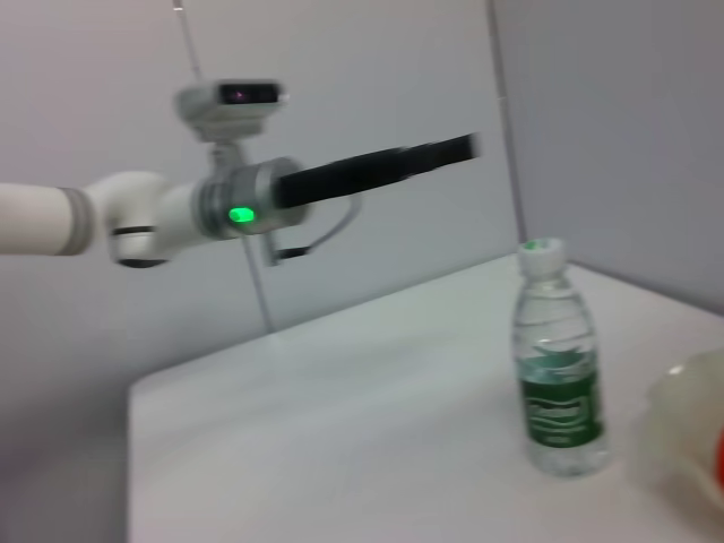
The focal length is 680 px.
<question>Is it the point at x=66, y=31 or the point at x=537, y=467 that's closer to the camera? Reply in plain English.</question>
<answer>The point at x=537, y=467 is in front.</answer>
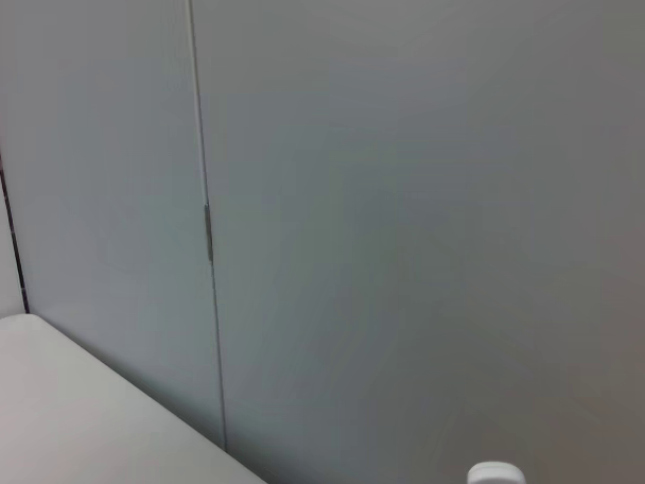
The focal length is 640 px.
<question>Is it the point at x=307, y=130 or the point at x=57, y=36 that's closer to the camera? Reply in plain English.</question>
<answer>The point at x=307, y=130 is in front.</answer>
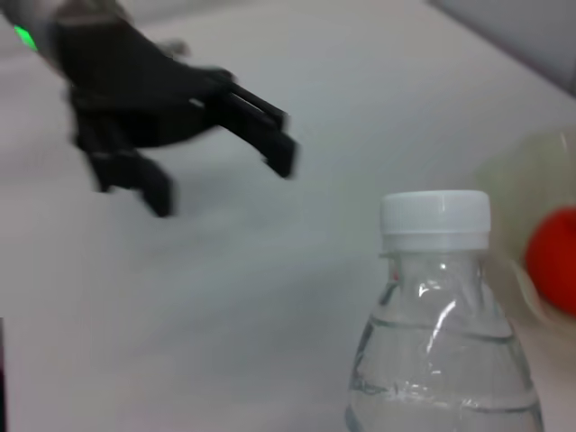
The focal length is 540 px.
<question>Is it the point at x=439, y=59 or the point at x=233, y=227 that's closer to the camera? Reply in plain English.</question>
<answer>The point at x=233, y=227 is in front.</answer>
